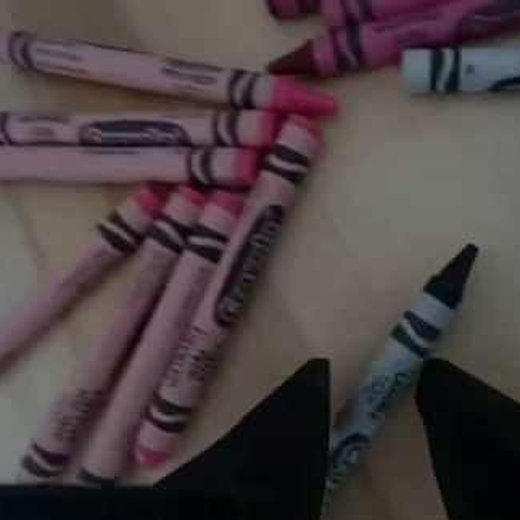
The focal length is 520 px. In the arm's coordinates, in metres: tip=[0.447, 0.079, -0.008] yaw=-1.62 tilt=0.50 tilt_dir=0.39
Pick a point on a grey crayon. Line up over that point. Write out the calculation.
Grey crayon: pixel (424, 322)
Where the gripper would land: (384, 384)
Error right in the image ≈ 0.008 m
Error up in the image ≈ 0.012 m
Image right, in the arm's axes = (cos(yaw), sin(yaw)) = (cos(-1.62), sin(-1.62)) = (-0.049, -0.999)
Image up, in the arm's axes = (-sin(yaw), cos(yaw)) = (0.999, -0.049)
Move = error right * image right + error up * image up = 0.008 * (-0.049, -0.999) + 0.012 * (0.999, -0.049) = (0.012, -0.009) m
Goal = tip + move = (0.447, 0.079) + (0.012, -0.009) = (0.459, 0.070) m
Distance to move = sqrt(0.012^2 + (-0.009)^2) = 0.015 m
Already lined up (within 0.02 m)? 0.015 < 0.02, so yes
